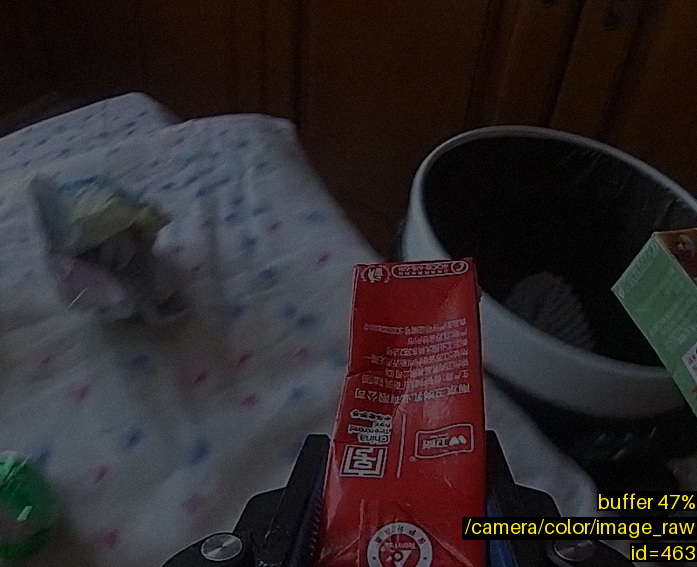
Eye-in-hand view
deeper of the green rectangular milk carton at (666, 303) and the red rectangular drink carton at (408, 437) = green rectangular milk carton
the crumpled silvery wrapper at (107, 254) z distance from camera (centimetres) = 21.1
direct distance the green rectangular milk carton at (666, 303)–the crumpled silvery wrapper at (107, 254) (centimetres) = 21.6
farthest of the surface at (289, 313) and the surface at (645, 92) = surface at (645, 92)
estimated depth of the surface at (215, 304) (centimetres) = 24.4
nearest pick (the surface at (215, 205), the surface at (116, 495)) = surface at (116, 495)
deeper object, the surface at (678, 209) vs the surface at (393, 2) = surface at (393, 2)
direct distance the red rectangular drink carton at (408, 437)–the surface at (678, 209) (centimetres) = 29.3
